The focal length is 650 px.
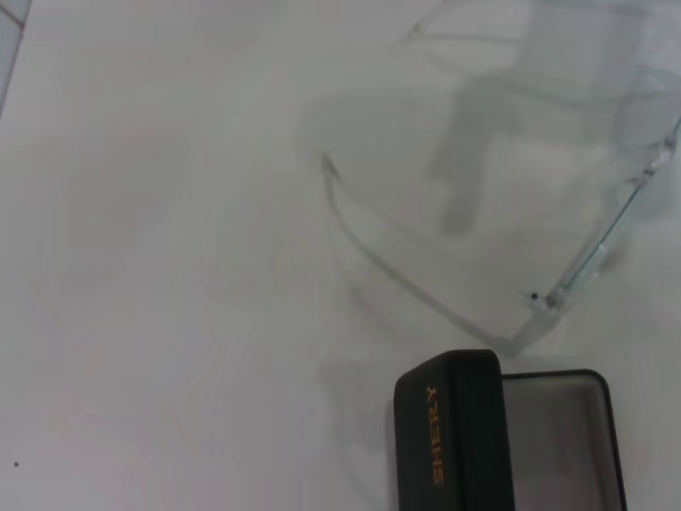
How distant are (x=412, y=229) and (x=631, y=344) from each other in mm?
103

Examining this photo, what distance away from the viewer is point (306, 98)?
0.342 meters

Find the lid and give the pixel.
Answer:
(446, 435)

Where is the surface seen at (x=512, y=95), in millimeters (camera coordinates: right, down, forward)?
(84, -77, 305)

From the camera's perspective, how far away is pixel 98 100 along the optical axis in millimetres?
385

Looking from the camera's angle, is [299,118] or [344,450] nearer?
[344,450]

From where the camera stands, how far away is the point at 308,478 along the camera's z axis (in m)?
0.279

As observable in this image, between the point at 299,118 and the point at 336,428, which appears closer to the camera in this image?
the point at 336,428

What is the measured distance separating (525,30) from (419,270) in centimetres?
12.9

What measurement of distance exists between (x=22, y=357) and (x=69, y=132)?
132mm

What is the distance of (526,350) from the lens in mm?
268

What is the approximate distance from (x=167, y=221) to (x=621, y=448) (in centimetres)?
23.7

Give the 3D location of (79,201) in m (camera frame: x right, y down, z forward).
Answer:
(-0.141, -0.032, 0.364)

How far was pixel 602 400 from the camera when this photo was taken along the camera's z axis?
25.5 cm

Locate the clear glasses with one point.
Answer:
(446, 286)

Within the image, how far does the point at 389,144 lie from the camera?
12.48 inches

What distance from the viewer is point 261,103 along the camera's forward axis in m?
0.350

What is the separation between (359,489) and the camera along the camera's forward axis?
27.1cm

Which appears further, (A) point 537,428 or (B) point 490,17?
(B) point 490,17
